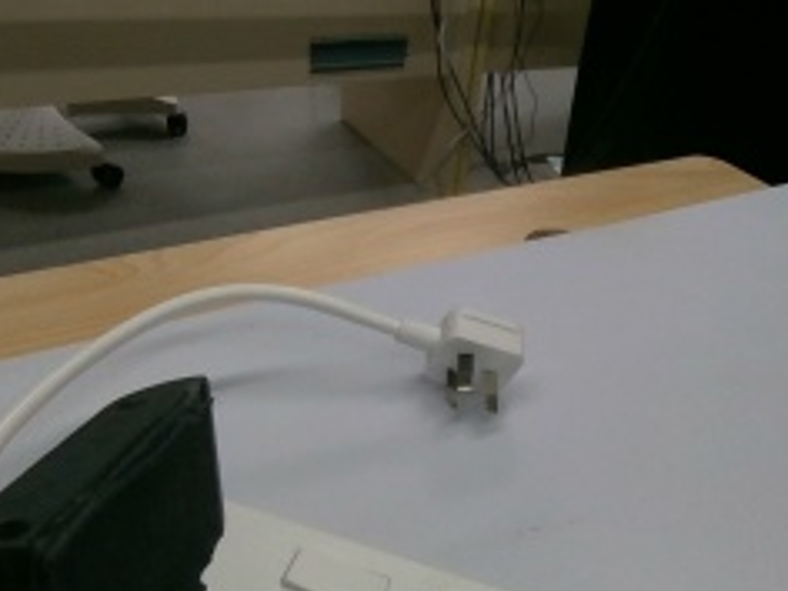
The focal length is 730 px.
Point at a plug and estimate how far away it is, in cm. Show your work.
Pixel: (472, 348)
Edges: (400, 340), (515, 373)
Size in pixels = √((515 - 400)² + (373 - 340)²) = 120 px
True size ≈ 5.0 cm
Depth = focal length · true size / size in pixels = 730 · 5.0 / 120 = 30.4 cm
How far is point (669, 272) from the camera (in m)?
0.429
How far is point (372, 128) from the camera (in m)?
2.019
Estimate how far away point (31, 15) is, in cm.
112.9
